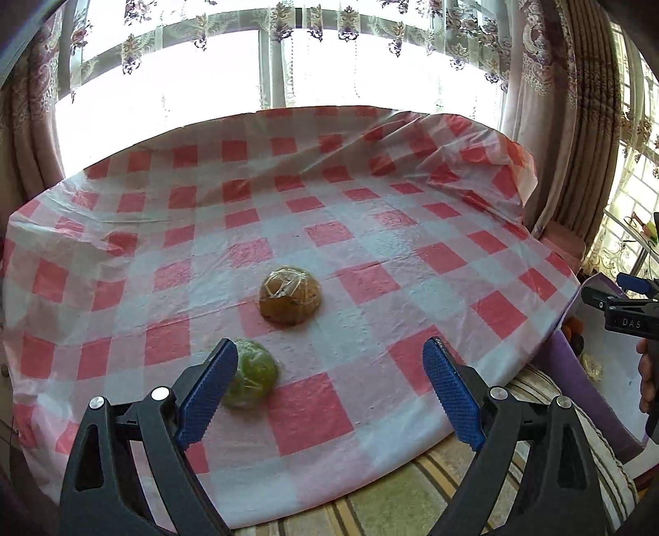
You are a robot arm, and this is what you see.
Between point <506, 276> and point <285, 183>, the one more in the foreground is point <506, 276>.
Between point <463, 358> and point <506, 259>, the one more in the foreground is point <463, 358>.
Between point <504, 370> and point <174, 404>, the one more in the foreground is point <174, 404>.
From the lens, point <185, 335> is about 22 centimetres away.
